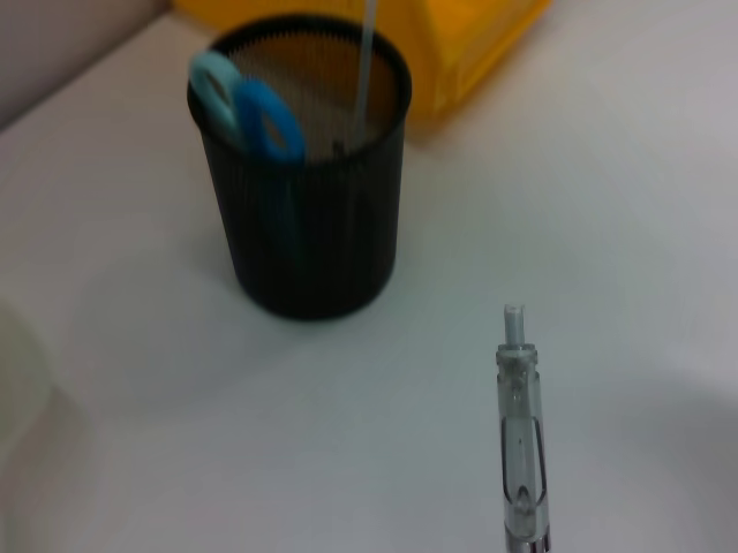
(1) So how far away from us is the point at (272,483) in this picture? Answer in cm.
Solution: 28.2 cm.
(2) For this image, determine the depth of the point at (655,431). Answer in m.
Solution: 0.296 m.
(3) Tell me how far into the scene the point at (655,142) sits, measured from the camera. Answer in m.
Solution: 0.391 m.
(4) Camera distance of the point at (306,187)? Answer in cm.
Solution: 25.0 cm.
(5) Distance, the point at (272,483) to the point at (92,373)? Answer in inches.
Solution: 3.8 in.
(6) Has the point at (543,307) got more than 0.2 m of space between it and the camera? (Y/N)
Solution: Y.
